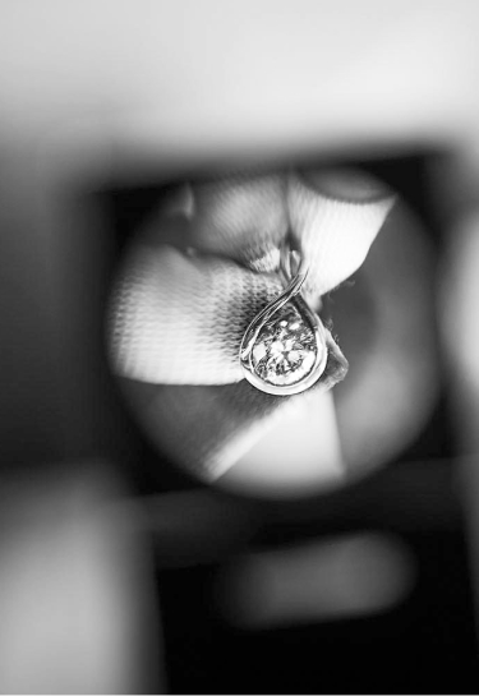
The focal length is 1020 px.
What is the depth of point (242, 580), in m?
0.174
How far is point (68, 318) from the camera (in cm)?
17.9
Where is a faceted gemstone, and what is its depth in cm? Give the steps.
Location: (284, 348)
Endpoints: (275, 385), (294, 305)
Size in pixels = sqrt((294 - 275)^2 + (385 - 305)^2) = 82 px
Physical size: about 1.1 cm
Distance from the camera = focal length * physical size / size in pixels = 1020 * 1.1 / 82 = 13.7 cm
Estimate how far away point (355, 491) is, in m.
0.171
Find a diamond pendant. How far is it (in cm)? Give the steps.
Location: (285, 340)
Endpoints: (277, 393), (295, 252)
Size in pixels = sqrt((295 - 277)^2 + (393 - 252)^2) = 142 px
Physical size: about 1.9 cm
Distance from the camera = focal length * physical size / size in pixels = 1020 * 1.9 / 142 = 13.6 cm
